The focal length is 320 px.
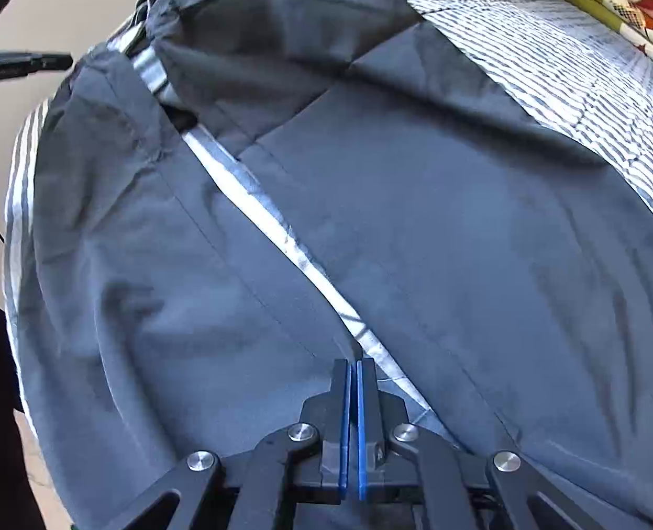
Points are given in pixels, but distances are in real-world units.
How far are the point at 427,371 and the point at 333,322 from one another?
0.048 m

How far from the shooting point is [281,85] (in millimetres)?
216

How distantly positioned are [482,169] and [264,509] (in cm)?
20.3

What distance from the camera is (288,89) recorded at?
0.713ft

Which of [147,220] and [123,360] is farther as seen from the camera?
[147,220]

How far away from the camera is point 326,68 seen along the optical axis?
0.701 feet

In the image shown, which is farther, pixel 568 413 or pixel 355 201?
pixel 355 201

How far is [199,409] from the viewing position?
131 mm

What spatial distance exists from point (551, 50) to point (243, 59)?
0.428m

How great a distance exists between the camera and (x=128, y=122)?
0.192 meters

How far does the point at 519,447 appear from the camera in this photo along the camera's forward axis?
111 mm

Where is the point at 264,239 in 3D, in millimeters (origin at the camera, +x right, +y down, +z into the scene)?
(-33, -14, 170)

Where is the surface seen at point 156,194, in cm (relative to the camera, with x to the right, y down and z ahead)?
(-11.0, -4.6, 18.5)

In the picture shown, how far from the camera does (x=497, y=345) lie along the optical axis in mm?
136

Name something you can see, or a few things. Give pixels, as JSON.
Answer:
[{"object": "striped bed", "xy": [613, 95]}]

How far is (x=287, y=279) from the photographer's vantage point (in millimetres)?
157

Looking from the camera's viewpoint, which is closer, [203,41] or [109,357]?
[109,357]

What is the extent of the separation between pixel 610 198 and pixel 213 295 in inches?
10.63
